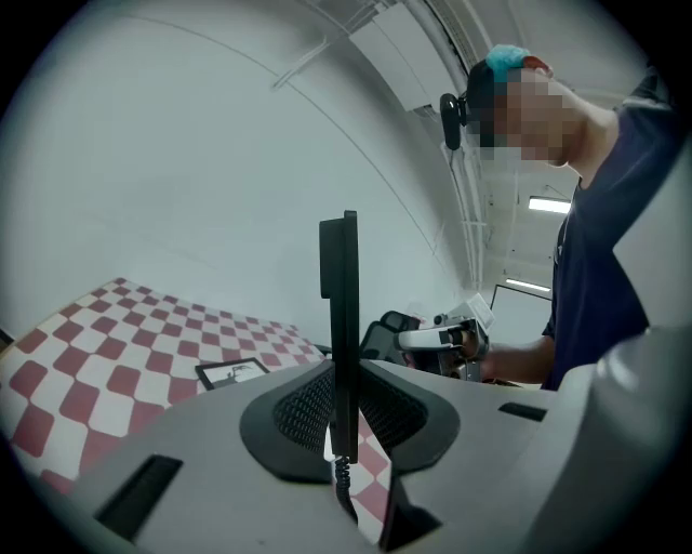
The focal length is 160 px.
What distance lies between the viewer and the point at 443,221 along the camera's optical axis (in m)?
2.30

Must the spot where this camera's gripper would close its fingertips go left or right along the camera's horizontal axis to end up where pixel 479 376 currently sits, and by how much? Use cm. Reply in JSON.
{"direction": "right", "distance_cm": 19.7}

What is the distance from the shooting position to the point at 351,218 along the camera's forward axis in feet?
0.33

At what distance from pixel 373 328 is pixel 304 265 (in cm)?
80.9

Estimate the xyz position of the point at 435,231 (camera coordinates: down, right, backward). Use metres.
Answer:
(-0.695, 1.312, -2.152)

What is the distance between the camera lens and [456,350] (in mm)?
210

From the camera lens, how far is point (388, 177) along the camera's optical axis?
1.33 m

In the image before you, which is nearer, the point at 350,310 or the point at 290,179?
the point at 350,310

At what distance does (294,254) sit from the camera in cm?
94.7

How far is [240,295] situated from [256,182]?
608 mm

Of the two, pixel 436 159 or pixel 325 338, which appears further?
pixel 436 159

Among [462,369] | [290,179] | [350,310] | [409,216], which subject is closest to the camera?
[350,310]

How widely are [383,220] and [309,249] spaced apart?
0.77m

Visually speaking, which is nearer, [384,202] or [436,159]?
[384,202]

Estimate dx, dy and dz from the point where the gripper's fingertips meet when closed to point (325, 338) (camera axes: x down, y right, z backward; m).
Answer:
(0.417, -0.159, -1.128)

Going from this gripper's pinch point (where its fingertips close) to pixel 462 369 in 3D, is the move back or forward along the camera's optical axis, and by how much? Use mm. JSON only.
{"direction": "forward", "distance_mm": 85}

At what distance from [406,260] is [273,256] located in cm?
143.7

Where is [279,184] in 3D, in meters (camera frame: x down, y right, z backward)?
(-0.524, -0.364, -0.797)

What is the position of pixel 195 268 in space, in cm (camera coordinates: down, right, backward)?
(-4.6, -71.3, -61.5)

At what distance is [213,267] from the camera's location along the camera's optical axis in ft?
2.21

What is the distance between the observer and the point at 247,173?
2.218 ft

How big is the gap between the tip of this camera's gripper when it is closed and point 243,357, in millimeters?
544

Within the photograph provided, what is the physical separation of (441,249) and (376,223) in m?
1.70

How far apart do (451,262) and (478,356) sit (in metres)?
3.33

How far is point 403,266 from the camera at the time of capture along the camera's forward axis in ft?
5.85

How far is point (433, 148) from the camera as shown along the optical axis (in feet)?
5.66

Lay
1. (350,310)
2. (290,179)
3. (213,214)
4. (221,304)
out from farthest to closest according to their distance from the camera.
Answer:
(290,179)
(221,304)
(213,214)
(350,310)
